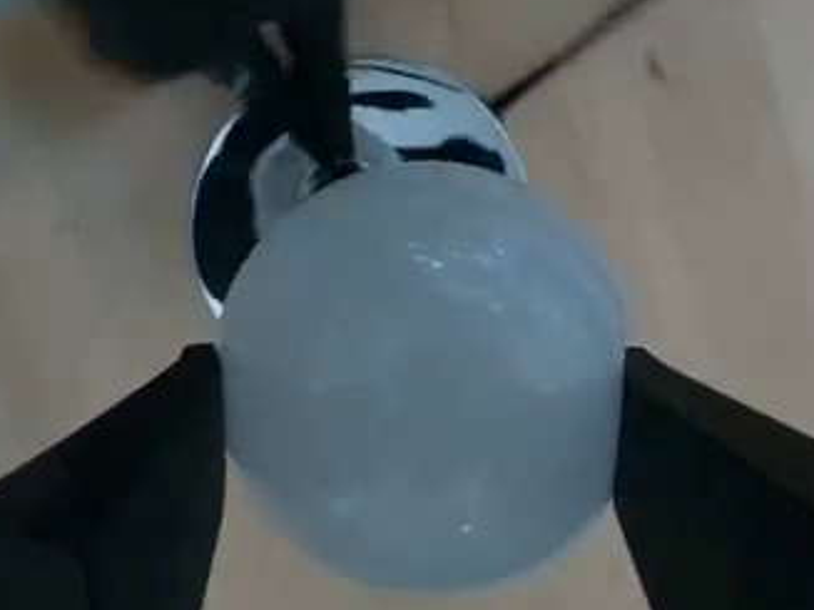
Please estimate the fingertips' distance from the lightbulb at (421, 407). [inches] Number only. 0.5
